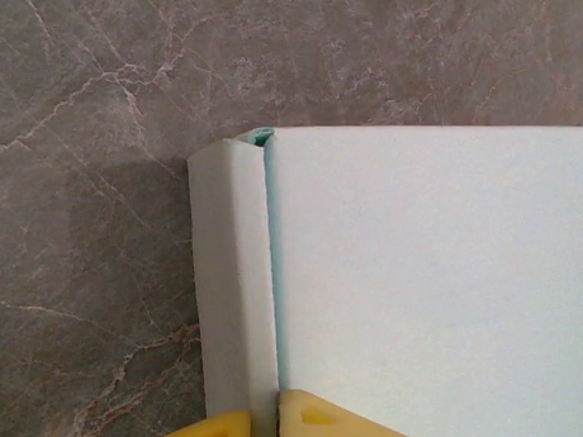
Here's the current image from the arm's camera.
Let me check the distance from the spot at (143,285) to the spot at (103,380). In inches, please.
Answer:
0.9 in
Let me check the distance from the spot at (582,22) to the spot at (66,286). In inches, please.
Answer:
16.5 in
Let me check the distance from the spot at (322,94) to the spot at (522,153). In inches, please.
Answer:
2.7 in
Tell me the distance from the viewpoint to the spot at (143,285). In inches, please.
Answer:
4.5 in
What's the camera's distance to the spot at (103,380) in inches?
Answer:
4.2 in
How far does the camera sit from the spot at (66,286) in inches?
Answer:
4.0 in
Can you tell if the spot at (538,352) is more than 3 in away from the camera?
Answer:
yes
